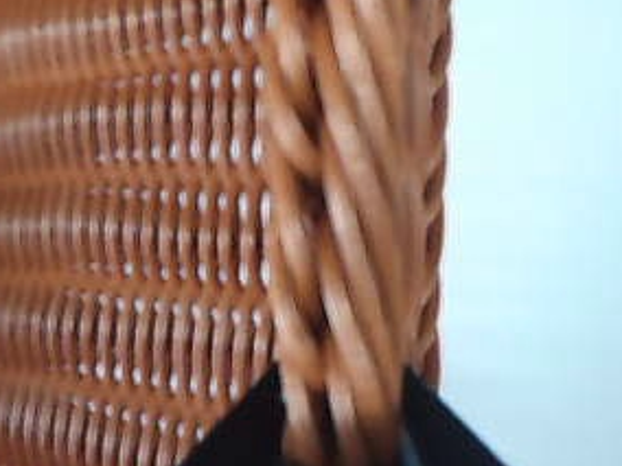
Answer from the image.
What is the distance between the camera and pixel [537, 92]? 33.0 centimetres
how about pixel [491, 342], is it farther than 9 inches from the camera yep
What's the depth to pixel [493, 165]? 32.8 centimetres
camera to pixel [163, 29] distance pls 20.8 centimetres
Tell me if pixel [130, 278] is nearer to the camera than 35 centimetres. yep
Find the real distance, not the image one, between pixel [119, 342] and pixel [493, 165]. 16.1 centimetres
